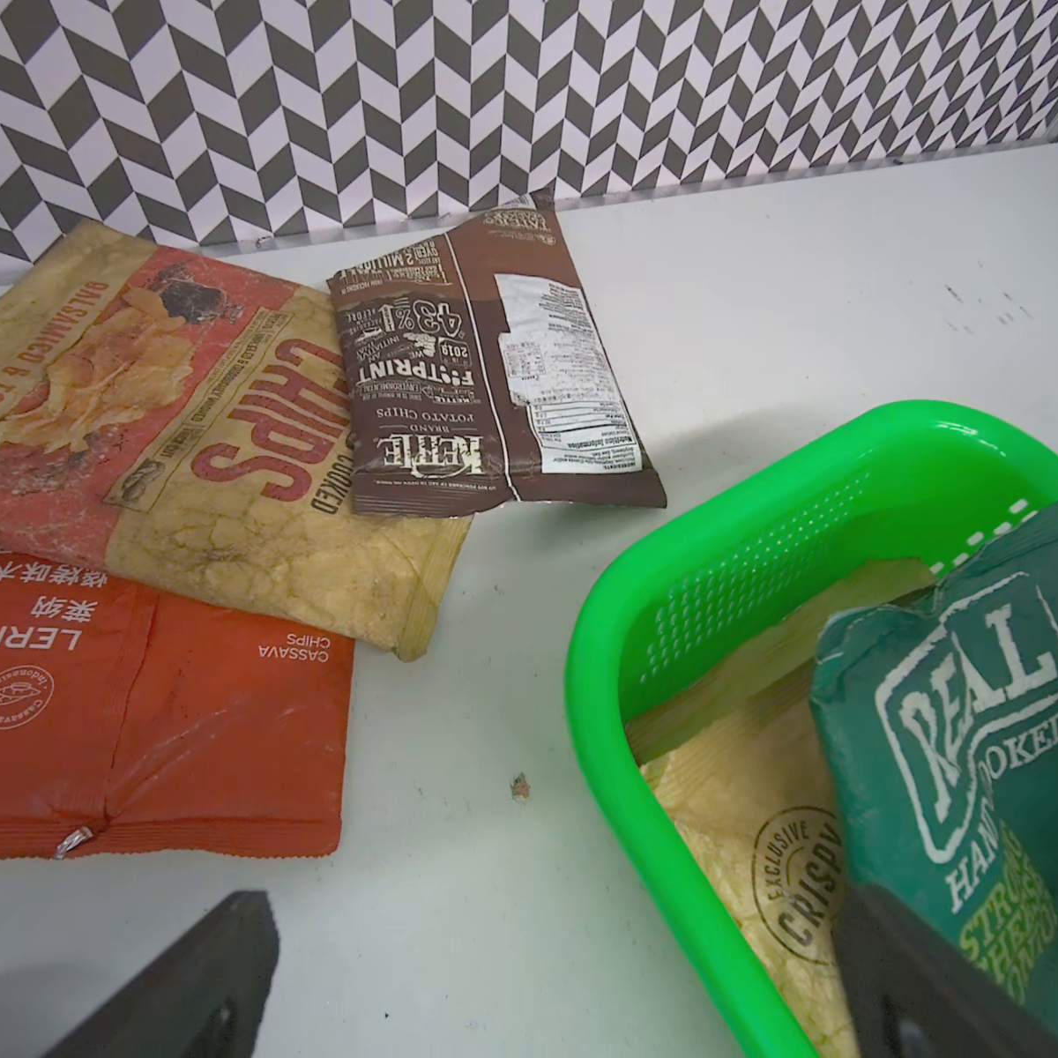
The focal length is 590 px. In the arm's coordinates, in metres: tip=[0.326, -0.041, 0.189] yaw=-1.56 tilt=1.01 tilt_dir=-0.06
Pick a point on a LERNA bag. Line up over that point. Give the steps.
LERNA bag: at (42, 716)
Spot straight below the gripper: (476, 919)
Offset right in the picture ≈ -0.172 m
Offset up in the picture ≈ 0.064 m
Picture right, in the arm's axes = (cos(yaw), sin(yaw)) = (cos(-1.56), sin(-1.56)) = (0.011, -1.000)
Picture up, in the arm's axes = (-sin(yaw), cos(yaw)) = (1.000, 0.011)
Move = offset right · picture right + offset up · picture up = -0.172 · (0.011, -1.000) + 0.064 · (1.000, 0.011) = (0.062, 0.173) m
Goal = tip + move = (0.326, -0.041) + (0.062, 0.173) = (0.388, 0.132) m
Distance to move = √(0.062² + 0.173²) = 0.184 m
Lined up before the move (within 0.02 m)? 0.184 ≥ 0.02, so no
